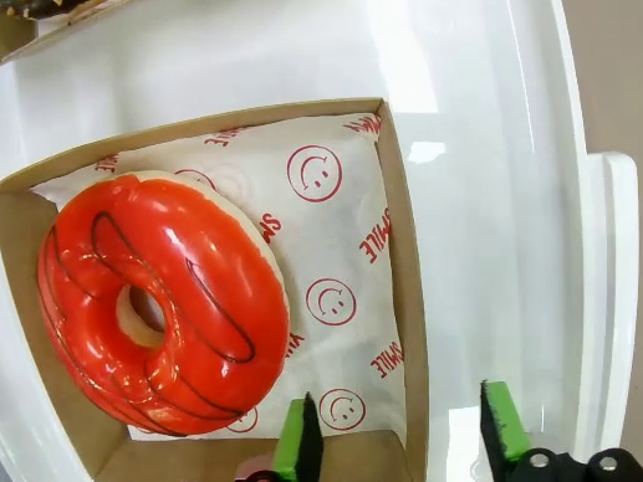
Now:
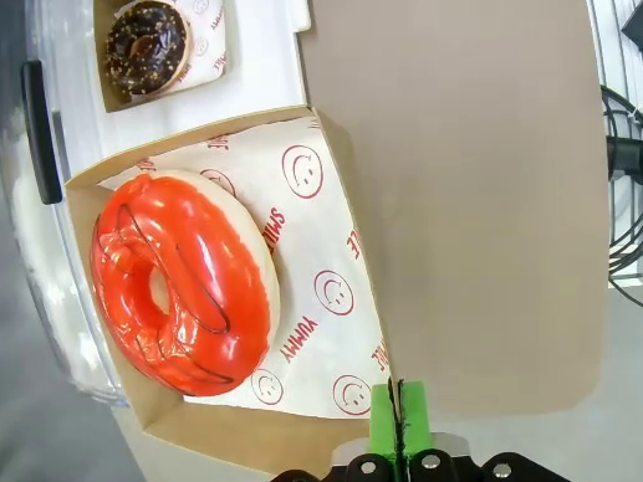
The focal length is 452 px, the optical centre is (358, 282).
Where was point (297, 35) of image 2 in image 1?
out of view
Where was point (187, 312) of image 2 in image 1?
moved
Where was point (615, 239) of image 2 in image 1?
out of view
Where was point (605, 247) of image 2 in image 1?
out of view
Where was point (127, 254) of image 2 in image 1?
moved
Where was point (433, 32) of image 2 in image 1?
out of view
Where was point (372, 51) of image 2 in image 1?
out of view
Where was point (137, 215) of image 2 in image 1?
moved
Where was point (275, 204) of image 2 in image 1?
moved
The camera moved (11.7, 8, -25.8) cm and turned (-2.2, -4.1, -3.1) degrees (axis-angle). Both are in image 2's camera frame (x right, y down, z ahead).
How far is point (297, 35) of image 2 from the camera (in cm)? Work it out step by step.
Same point in image 1: out of view, so can't triangulate
Estimated depth ≈ 34.9 cm
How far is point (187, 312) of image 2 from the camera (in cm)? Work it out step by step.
Same point in image 1: it moved, so can't triangulate
Estimated depth ≈ 15.4 cm
